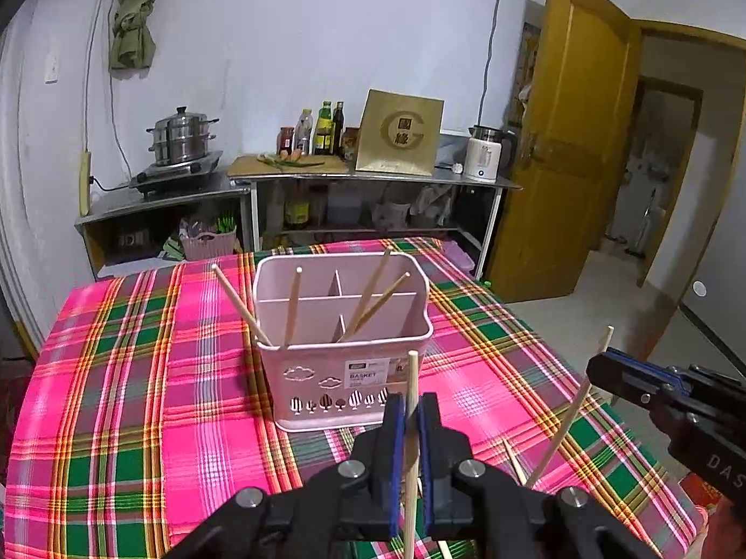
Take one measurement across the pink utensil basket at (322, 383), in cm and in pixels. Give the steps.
Real size ≈ 16.8 cm
Edges: (337, 254), (353, 425)
Apparent size = √((353 - 337)² + (425 - 254)²) = 172 px
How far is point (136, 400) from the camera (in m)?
0.272
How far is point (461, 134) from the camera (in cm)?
131.6
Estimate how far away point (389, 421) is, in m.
0.100
